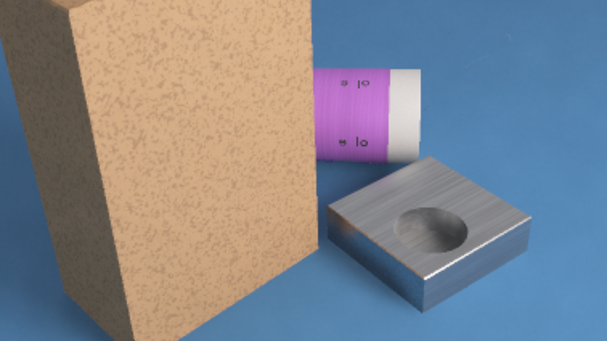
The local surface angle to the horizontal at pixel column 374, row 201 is 0 degrees.
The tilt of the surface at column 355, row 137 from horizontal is 85 degrees.
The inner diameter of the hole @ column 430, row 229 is 0.03 m.
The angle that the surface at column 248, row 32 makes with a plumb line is 0 degrees.
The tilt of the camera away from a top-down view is 54 degrees.
